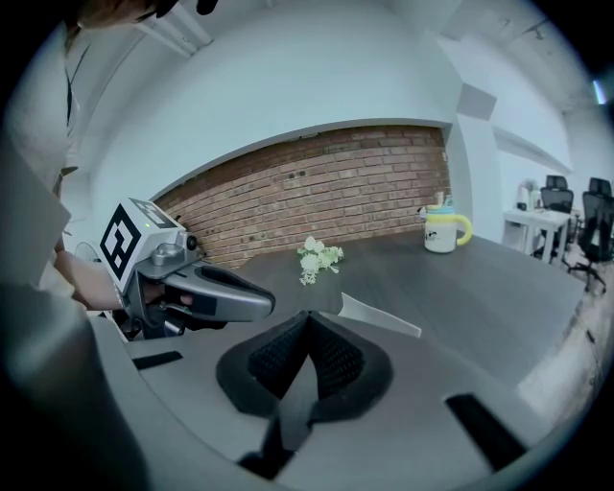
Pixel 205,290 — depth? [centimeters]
10.9 cm.
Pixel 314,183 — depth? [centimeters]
88.1 cm.
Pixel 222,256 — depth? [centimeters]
109.7 cm.
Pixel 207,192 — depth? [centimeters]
97.3 cm.
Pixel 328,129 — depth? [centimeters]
72.8 cm.
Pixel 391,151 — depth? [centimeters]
76.5 cm.
